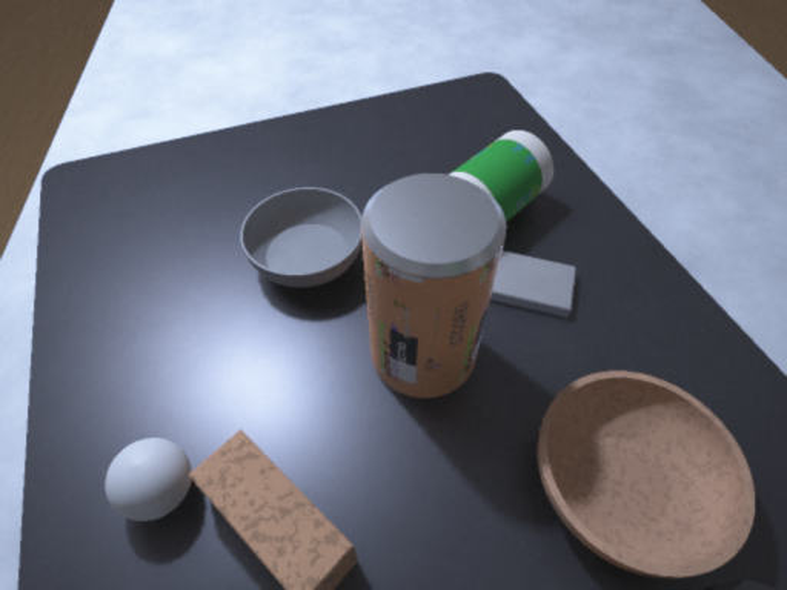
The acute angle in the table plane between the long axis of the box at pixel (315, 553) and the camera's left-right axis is 42 deg.
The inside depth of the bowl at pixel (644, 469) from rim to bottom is 2.8 cm.
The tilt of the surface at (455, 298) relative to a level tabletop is 90 deg.
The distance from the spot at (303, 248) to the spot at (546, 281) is 17.4 cm.
